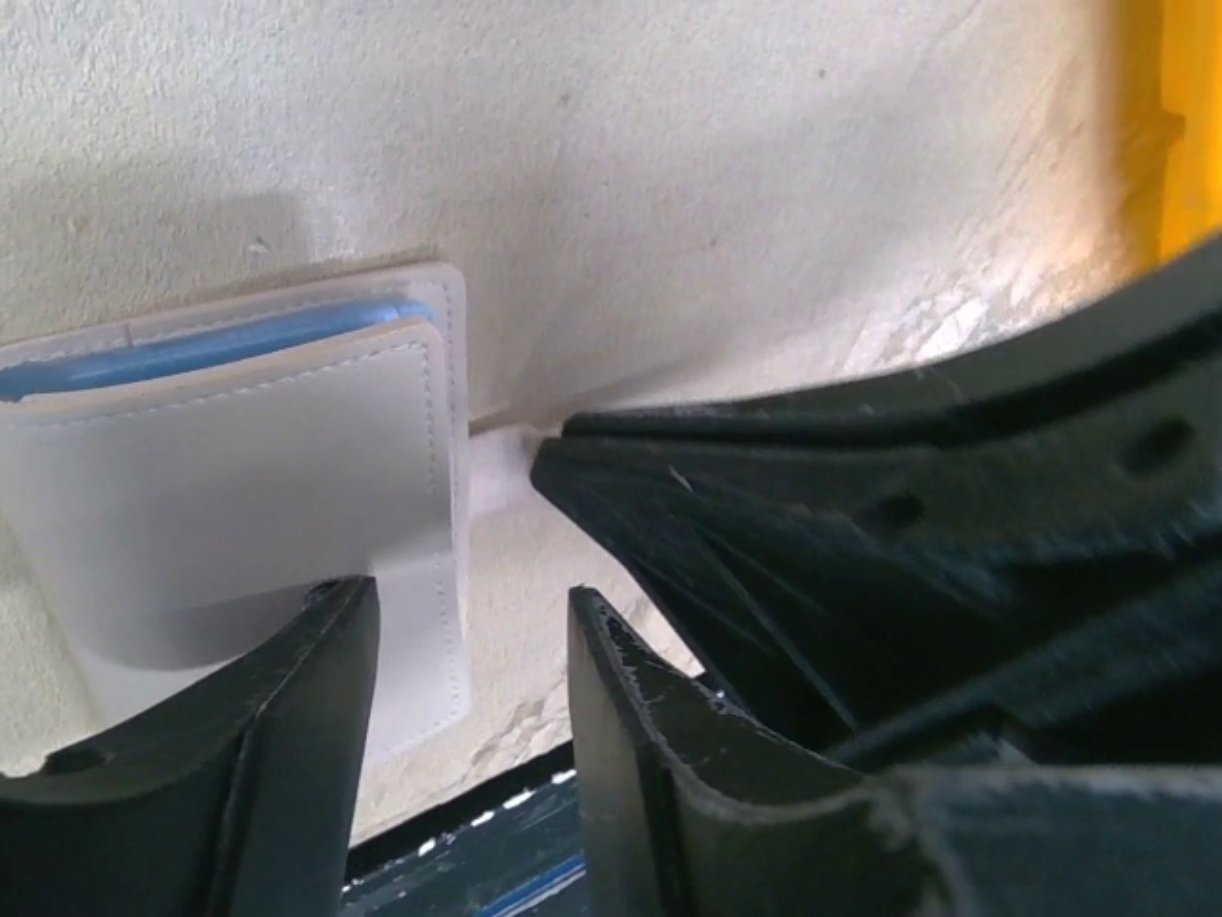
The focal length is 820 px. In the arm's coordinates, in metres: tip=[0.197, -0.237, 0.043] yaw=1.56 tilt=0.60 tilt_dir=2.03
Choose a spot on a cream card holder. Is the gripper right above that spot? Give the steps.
Cream card holder: pixel (226, 488)
Where the gripper would land: (438, 563)
Offset right in the picture ≈ -0.034 m
Offset up in the picture ≈ 0.030 m
Picture right, in the arm's axes = (cos(yaw), sin(yaw)) = (cos(1.56), sin(1.56)) = (0.011, 1.000)
Picture up, in the arm's axes = (-sin(yaw), cos(yaw)) = (-1.000, 0.011)
Move = offset right × picture right + offset up × picture up = -0.034 × (0.011, 1.000) + 0.030 × (-1.000, 0.011) = (-0.030, -0.034) m
Goal = tip + move = (0.197, -0.237) + (-0.030, -0.034) = (0.167, -0.271) m
Distance to move = √((-0.030)² + (-0.034)²) = 0.045 m
Lined up (within 0.02 m)? 0.045 ≥ 0.02, so no
